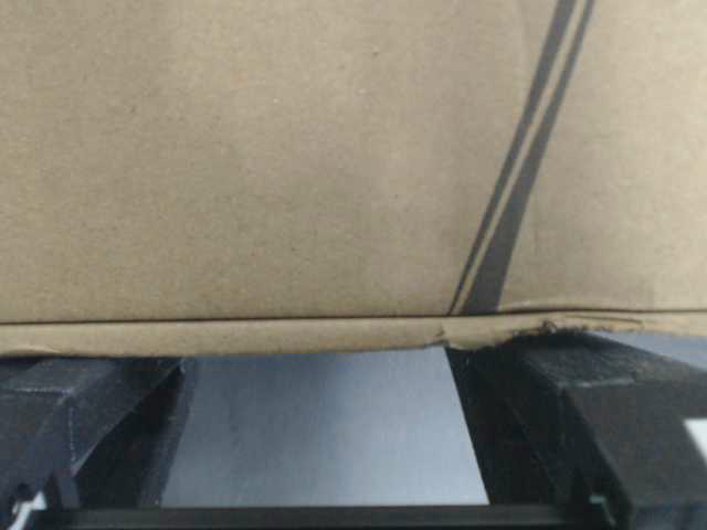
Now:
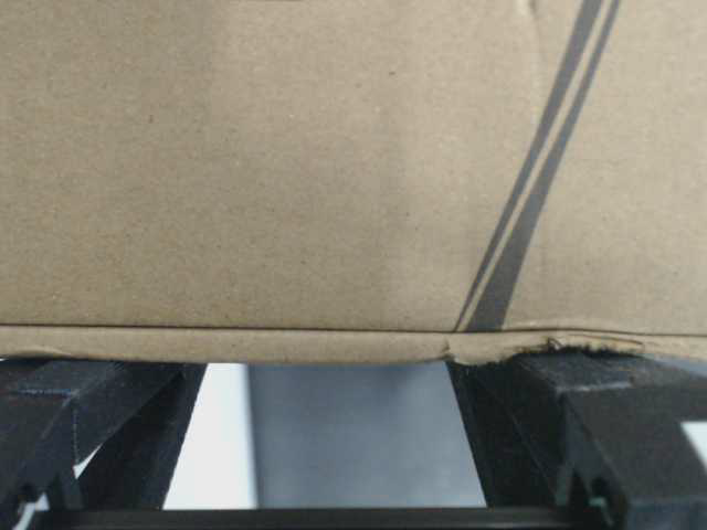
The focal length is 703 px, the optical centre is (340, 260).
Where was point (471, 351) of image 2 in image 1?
moved
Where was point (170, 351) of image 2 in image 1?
moved
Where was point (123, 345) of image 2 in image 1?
moved
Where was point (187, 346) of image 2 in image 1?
moved
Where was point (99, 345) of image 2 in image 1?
moved
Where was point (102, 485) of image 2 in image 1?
on the gripper
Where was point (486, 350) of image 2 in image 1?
moved
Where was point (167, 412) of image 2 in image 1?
on the gripper
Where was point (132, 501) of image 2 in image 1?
on the gripper
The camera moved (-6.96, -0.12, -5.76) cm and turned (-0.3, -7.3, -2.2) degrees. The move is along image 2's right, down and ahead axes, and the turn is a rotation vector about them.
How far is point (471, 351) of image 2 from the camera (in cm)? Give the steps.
In image 1: it moved, so can't triangulate
Depth ≈ 10.5 cm
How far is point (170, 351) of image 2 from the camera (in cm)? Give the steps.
In image 1: it moved, so can't triangulate
Depth ≈ 10.3 cm
